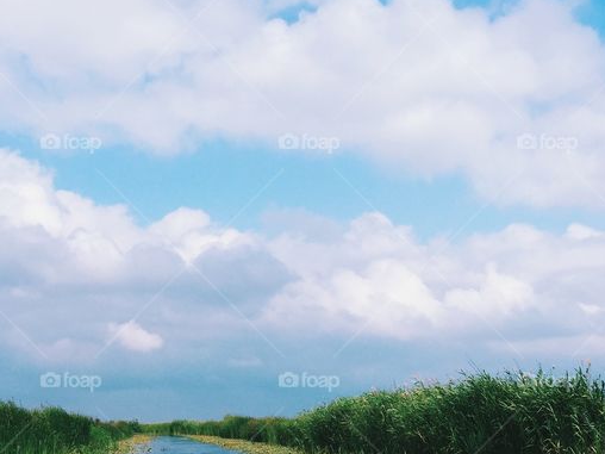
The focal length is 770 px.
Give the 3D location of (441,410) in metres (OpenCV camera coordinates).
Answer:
(3.35, 4.46, 18.80)

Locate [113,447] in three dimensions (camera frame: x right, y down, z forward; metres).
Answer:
(-10.28, 12.01, 41.80)

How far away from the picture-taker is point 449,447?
18.2 meters

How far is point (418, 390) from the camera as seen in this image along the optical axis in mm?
22492

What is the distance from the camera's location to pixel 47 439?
2813 cm

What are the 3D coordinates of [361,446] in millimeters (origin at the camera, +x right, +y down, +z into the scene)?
(1965, 7366, 25968)

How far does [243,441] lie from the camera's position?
54.1 m

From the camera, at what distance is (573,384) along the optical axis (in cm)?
1589

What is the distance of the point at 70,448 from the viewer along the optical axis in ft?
106

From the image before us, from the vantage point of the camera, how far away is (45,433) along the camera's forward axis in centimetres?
2827

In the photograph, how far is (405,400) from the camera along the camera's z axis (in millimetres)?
22441

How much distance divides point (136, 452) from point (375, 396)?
647 inches

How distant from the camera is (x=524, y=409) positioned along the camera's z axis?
15.9 metres
